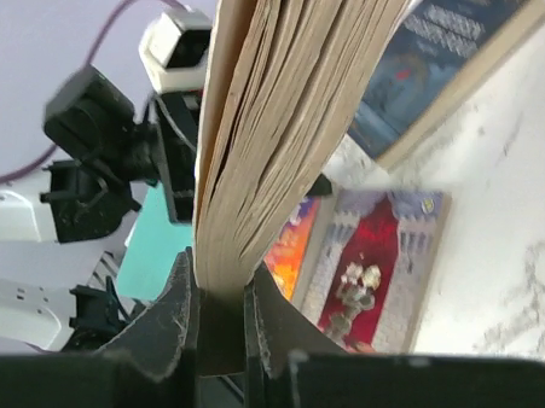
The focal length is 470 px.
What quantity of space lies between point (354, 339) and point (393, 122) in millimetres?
224

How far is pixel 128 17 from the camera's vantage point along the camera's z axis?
0.822 meters

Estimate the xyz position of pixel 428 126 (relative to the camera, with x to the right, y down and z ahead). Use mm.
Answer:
(157, -79, 492)

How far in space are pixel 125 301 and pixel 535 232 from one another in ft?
2.026

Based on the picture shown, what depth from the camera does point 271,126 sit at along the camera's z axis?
0.311ft

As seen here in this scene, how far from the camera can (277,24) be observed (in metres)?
0.084

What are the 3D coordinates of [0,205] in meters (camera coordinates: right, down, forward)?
(-0.247, 0.002, 0.408)

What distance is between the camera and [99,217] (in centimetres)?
43.6

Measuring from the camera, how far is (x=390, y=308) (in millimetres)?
439

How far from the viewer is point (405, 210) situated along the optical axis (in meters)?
0.470

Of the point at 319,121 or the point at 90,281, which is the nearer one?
the point at 319,121

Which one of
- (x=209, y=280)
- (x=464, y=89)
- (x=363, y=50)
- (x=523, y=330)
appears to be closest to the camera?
(x=363, y=50)

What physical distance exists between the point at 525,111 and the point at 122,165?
1.195ft

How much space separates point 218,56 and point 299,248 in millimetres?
447

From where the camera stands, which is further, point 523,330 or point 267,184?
point 523,330

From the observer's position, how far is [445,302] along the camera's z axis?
0.416 meters

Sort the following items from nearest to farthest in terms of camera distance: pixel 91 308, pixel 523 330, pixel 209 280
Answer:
pixel 209 280, pixel 523 330, pixel 91 308

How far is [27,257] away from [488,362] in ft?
2.993

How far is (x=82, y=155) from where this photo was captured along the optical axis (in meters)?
0.401

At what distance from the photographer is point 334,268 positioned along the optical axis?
50.4 centimetres

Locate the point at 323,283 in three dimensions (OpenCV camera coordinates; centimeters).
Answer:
(5.3, 8.3, 50.7)

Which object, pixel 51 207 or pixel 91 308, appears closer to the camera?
pixel 51 207

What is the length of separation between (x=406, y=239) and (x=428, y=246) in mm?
26
